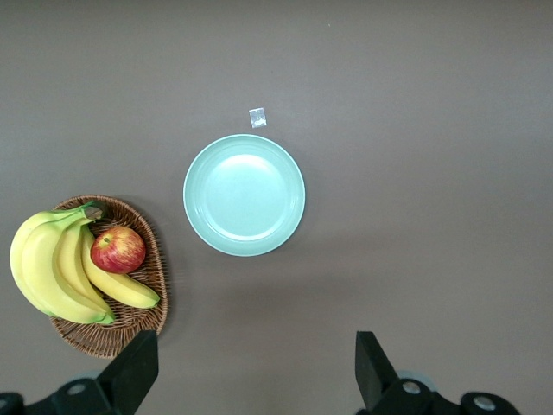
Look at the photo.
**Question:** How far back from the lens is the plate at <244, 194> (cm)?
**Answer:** I'd estimate 55.9 centimeters.

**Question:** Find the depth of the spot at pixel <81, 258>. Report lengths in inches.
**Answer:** Its depth is about 20.9 inches.

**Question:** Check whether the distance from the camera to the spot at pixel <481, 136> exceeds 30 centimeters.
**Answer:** yep

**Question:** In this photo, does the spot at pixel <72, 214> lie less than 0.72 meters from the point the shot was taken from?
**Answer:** yep

